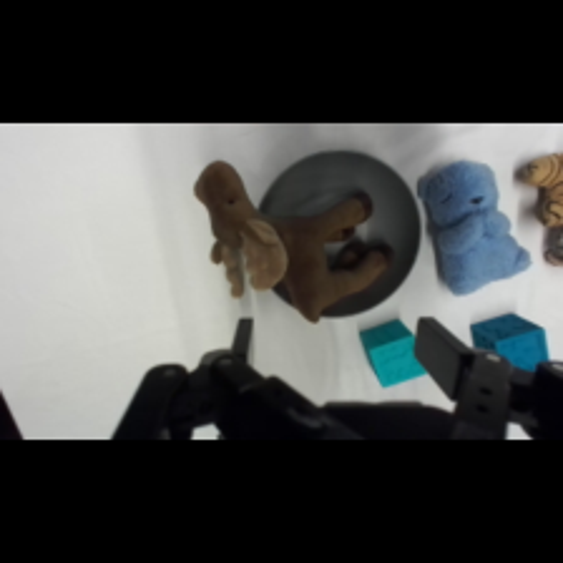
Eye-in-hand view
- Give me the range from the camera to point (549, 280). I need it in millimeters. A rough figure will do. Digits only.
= 380
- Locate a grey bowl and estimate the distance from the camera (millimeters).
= (400, 214), 323 mm
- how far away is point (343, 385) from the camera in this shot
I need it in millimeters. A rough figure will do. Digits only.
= 424
